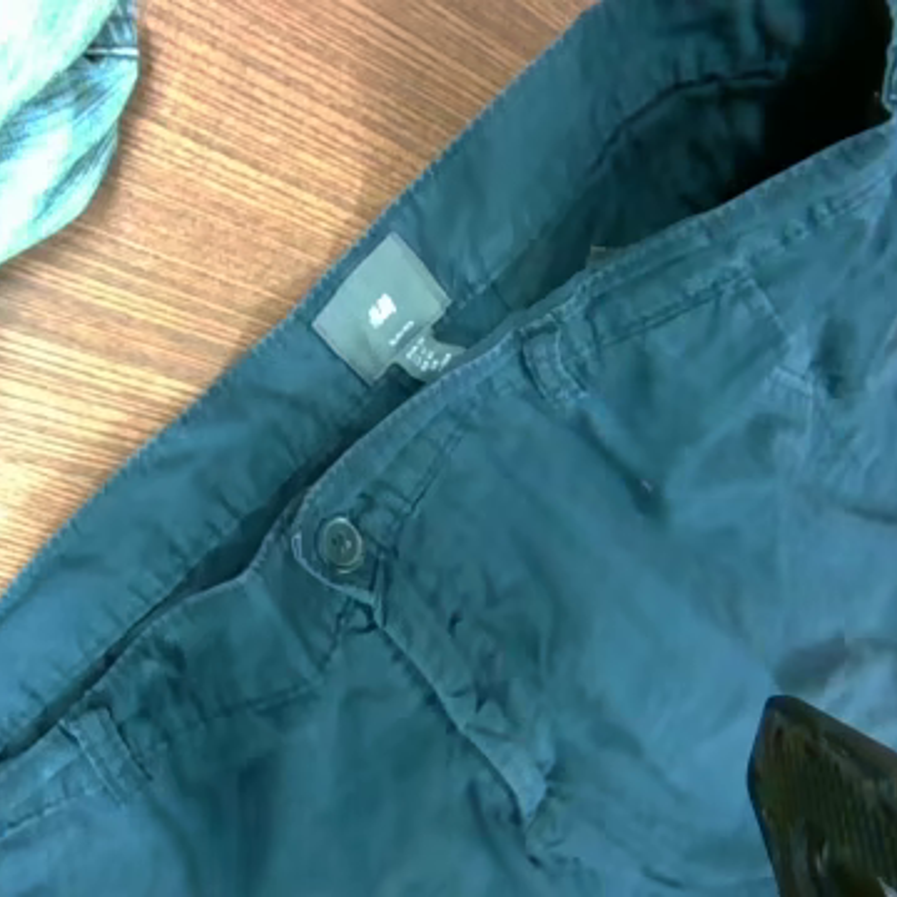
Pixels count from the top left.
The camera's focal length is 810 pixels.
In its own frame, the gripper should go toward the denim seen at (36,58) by 2.8 inches to the left and 2.8 inches up.
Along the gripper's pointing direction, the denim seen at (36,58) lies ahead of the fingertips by 4.9 inches.
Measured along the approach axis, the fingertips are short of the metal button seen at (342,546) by 5.4 inches.
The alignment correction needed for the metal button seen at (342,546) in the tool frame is 0.3 inches to the left and 2.5 inches down.
